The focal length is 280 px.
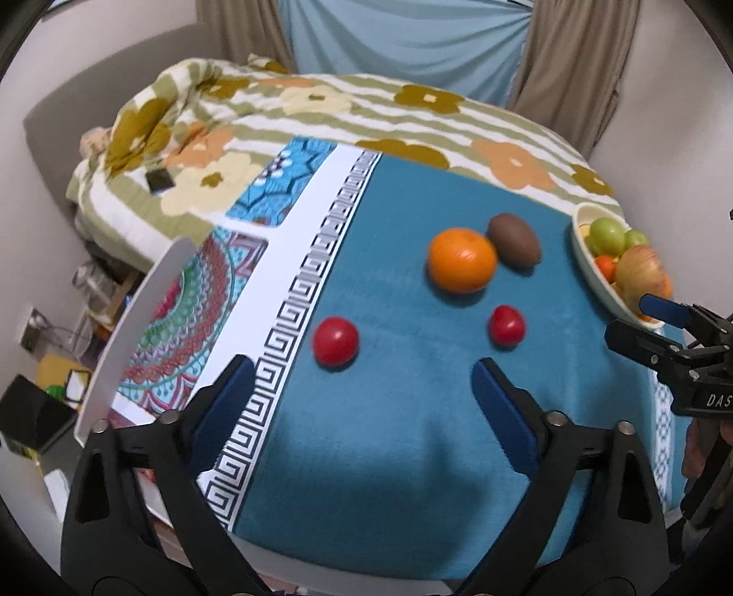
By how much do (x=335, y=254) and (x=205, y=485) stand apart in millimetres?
216

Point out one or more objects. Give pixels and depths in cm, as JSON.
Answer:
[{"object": "kiwi", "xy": [513, 240], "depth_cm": 23.9}]

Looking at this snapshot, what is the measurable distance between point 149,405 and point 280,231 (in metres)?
0.195

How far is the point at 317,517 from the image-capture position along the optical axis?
0.129m

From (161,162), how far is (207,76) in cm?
47.7

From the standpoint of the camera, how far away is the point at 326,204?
0.932ft

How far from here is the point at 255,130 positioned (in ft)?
2.445

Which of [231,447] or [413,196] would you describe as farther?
[413,196]

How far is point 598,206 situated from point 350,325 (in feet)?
1.287

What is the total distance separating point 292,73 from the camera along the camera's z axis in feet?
4.111

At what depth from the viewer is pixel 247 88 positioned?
853 mm

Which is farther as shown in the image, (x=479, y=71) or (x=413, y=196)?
(x=479, y=71)

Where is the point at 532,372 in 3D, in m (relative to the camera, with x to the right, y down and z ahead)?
(0.139, 0.076, 0.196)

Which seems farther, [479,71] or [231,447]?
[479,71]

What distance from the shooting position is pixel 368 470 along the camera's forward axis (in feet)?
0.498

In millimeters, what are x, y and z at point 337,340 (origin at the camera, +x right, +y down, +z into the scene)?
(-17, 39, 178)

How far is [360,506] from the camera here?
13.6 cm

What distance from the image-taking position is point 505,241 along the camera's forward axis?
244mm
